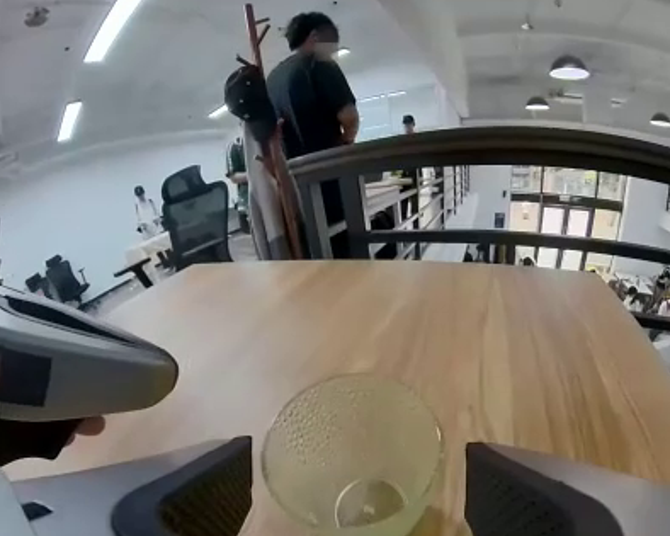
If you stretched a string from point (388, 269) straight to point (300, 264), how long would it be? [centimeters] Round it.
My estimate is 25 cm.
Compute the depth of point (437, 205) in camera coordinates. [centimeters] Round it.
About 268 cm.
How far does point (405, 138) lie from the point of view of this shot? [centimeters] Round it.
About 57 cm from the camera.
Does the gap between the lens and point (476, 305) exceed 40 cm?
nope
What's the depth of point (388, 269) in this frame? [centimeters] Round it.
The depth is 51 cm.
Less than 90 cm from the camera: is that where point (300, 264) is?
yep
